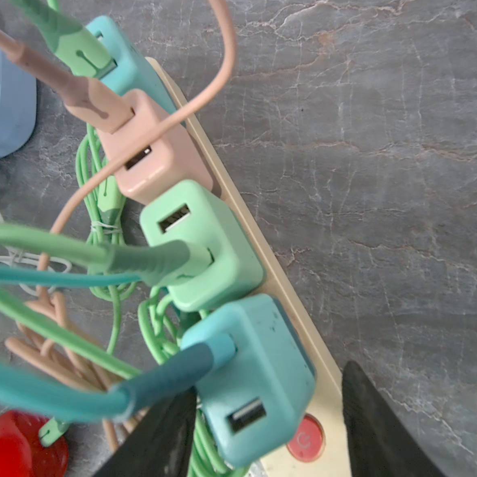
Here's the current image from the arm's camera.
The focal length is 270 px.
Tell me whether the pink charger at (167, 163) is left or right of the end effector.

left

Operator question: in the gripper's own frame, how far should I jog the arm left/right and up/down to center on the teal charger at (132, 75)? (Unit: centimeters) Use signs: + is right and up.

(-6.2, 9.0)

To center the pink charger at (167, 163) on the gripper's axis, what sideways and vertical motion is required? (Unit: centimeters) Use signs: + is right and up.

(-4.1, 5.9)

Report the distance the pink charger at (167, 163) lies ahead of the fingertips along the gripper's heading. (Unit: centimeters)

4.9

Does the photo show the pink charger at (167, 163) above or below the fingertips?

above

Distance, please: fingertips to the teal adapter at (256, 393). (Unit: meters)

0.011

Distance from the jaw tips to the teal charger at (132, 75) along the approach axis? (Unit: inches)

3.1

